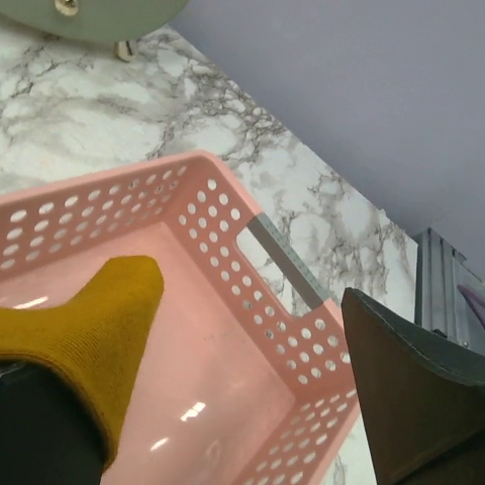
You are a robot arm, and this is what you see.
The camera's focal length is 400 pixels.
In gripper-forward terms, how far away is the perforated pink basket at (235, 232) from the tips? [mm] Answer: Approx. 123 mm.
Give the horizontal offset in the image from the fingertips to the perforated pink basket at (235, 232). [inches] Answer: It comes to 0.4 in left.
